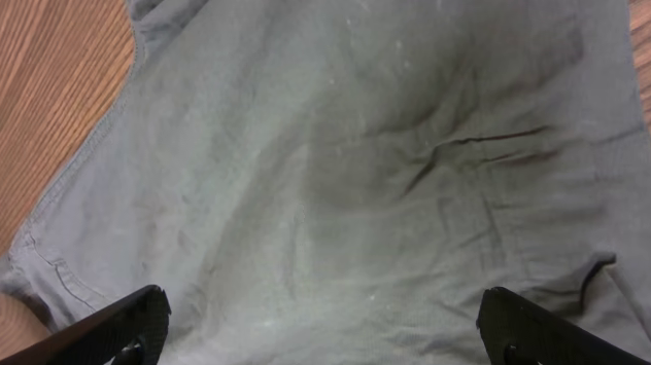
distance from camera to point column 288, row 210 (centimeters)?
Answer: 22.9
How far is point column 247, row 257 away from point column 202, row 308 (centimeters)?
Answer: 8.3
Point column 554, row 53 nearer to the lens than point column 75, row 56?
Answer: Yes
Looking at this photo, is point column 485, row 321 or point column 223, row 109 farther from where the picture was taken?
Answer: point column 223, row 109
